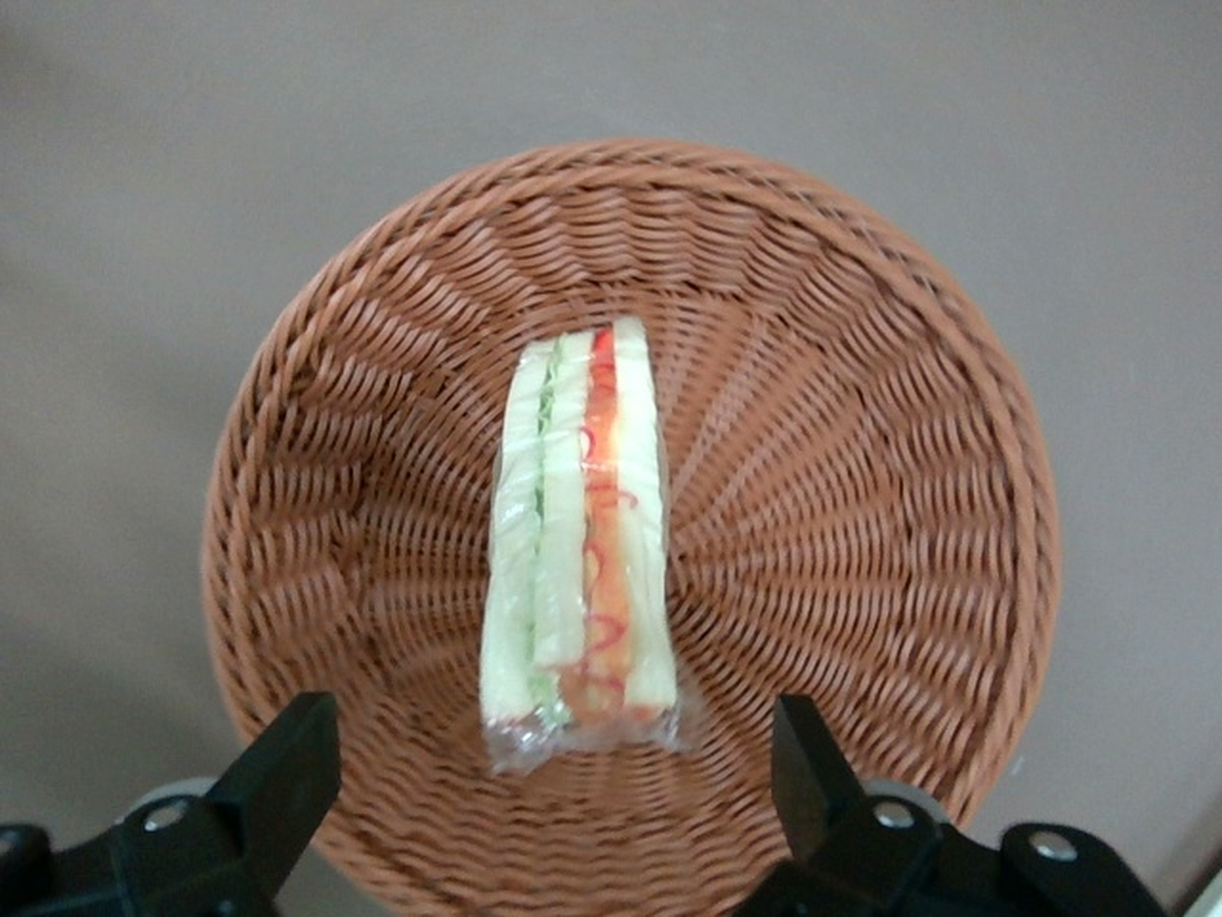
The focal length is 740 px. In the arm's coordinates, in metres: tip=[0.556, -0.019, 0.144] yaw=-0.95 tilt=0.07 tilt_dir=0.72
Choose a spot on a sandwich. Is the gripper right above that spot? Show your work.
Sandwich: pixel (583, 535)
Where the gripper would land: (567, 670)
Offset right in the picture: about 0.003 m
Offset up in the picture: about 0.028 m
Picture right, in the arm's axes = (cos(yaw), sin(yaw)) = (cos(-0.95), sin(-0.95)) = (0.582, -0.813)
Picture up, in the arm's axes = (-sin(yaw), cos(yaw)) = (0.813, 0.582)
Move = offset right * picture right + offset up * picture up = 0.003 * (0.582, -0.813) + 0.028 * (0.813, 0.582) = (0.025, 0.014) m
Target = tip + move = (0.556, -0.019) + (0.025, 0.014) = (0.581, -0.005) m
Length of the move = sqrt(0.025^2 + 0.014^2) = 0.029 m
Lined up (within 0.02 m)? 0.029 >= 0.02, so no
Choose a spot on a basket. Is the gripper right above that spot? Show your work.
Basket: pixel (384, 381)
Where the gripper would land: (567, 670)
Offset right in the picture: about -0.074 m
Offset up in the picture: about 0.074 m
Picture right, in the arm's axes = (cos(yaw), sin(yaw)) = (cos(-0.95), sin(-0.95)) = (0.582, -0.813)
Picture up, in the arm's axes = (-sin(yaw), cos(yaw)) = (0.813, 0.582)
Move = offset right * picture right + offset up * picture up = -0.074 * (0.582, -0.813) + 0.074 * (0.813, 0.582) = (0.017, 0.103) m
Target = tip + move = (0.556, -0.019) + (0.017, 0.103) = (0.573, 0.084) m
Length of the move = sqrt(0.017^2 + 0.103^2) = 0.104 m
Lined up (within 0.02 m)? 0.104 >= 0.02, so no
